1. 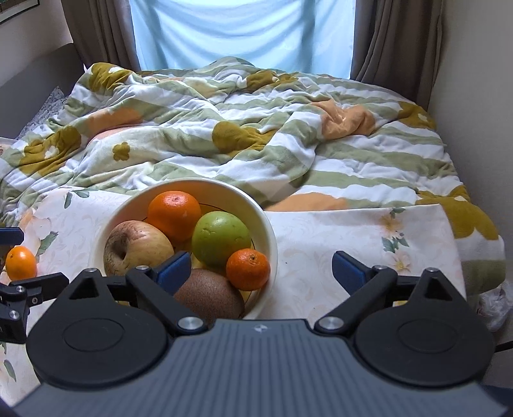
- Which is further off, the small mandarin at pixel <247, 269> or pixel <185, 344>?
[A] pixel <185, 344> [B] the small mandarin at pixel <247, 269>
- [B] the small mandarin at pixel <247, 269>
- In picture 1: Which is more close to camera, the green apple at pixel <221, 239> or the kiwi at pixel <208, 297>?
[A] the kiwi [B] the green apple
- [A] the kiwi
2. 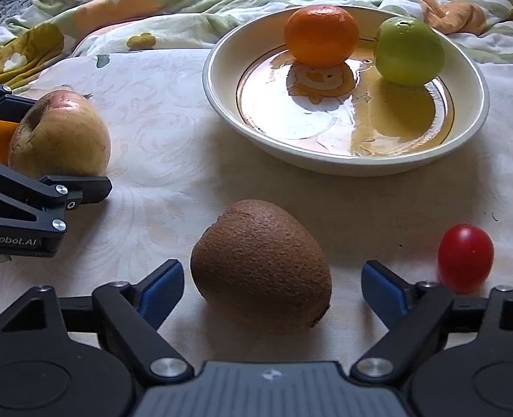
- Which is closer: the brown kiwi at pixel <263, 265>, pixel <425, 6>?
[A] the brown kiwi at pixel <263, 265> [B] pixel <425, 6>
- [A] the brown kiwi at pixel <263, 265>
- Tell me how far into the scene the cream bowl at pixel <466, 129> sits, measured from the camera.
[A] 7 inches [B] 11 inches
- [A] 7 inches
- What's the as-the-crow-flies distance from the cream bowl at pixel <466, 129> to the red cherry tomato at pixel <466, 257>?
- 3 inches
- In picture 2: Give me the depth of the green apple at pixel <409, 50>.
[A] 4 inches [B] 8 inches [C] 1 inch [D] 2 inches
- [B] 8 inches
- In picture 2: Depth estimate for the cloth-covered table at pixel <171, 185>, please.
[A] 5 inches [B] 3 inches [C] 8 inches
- [C] 8 inches
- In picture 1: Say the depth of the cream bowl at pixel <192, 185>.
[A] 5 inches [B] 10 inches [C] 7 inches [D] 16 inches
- [B] 10 inches
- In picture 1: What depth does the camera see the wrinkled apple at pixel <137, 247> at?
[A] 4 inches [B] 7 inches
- [B] 7 inches
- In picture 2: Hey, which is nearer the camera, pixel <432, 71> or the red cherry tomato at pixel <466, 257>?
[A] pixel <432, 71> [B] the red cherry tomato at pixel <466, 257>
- [B] the red cherry tomato at pixel <466, 257>
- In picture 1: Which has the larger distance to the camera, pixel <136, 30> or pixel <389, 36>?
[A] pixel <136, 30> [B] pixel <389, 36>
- [A] pixel <136, 30>
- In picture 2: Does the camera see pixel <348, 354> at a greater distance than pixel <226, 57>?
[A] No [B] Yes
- [A] No
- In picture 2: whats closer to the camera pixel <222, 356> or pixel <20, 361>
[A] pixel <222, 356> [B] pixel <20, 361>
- [B] pixel <20, 361>
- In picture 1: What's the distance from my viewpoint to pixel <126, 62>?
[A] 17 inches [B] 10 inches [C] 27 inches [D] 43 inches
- [D] 43 inches
